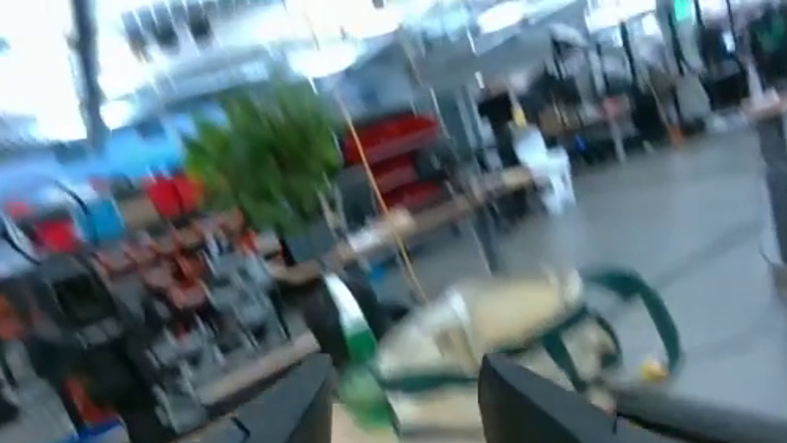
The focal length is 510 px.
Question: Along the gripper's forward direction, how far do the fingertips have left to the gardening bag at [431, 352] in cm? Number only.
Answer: 26.2

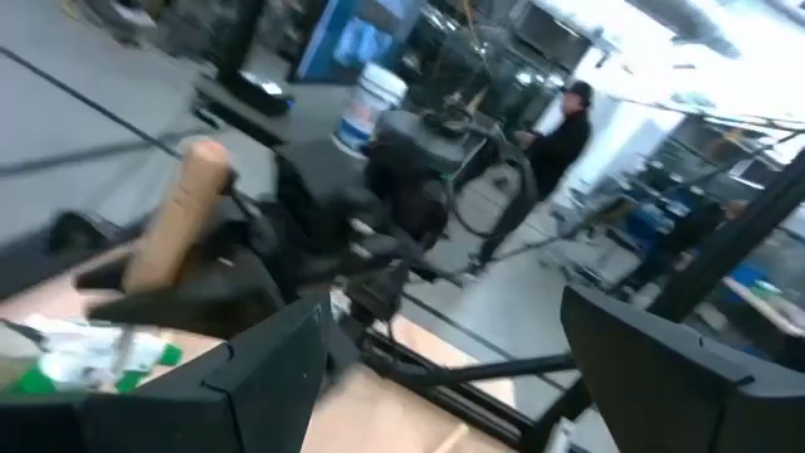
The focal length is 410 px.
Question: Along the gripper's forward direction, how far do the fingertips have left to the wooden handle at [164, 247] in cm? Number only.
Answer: 9.4

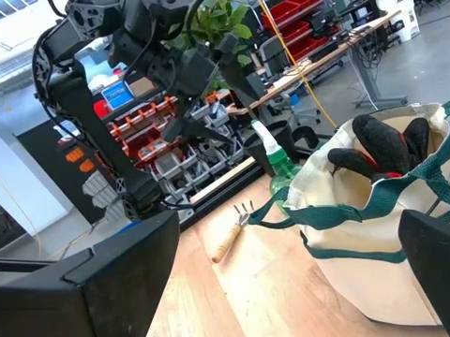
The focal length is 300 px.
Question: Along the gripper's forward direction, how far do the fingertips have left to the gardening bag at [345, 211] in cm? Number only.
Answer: 10.0

